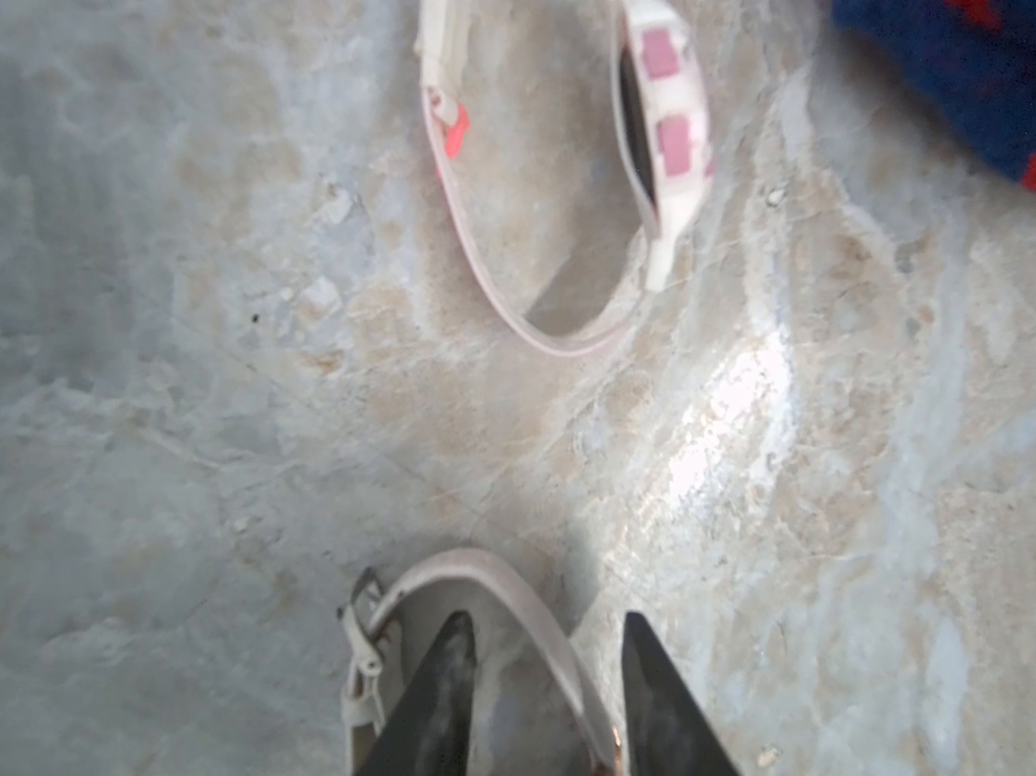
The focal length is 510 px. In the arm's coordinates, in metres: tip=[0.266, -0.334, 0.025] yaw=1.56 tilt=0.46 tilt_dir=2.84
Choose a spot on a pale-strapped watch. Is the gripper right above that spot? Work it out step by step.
Pale-strapped watch: at (533, 618)
Going straight down, the gripper lands at: (544, 611)
Error right in the image ≈ -0.002 m
Error up in the image ≈ -0.001 m
Image right, in the arm's axes = (cos(yaw), sin(yaw)) = (cos(1.56), sin(1.56)) = (0.011, 1.000)
Image up, in the arm's axes = (-sin(yaw), cos(yaw)) = (-1.000, 0.011)
Move = error right × image right + error up × image up = -0.002 × (0.011, 1.000) + (-0.001) × (-1.000, 0.011) = (0.001, -0.002) m
Goal = tip + move = (0.266, -0.334) + (0.001, -0.002) = (0.267, -0.336) m
Length of the move = √(0.001² + (-0.002)²) = 0.002 m
Lined up (within 0.02 m)? 0.002 < 0.02, so yes
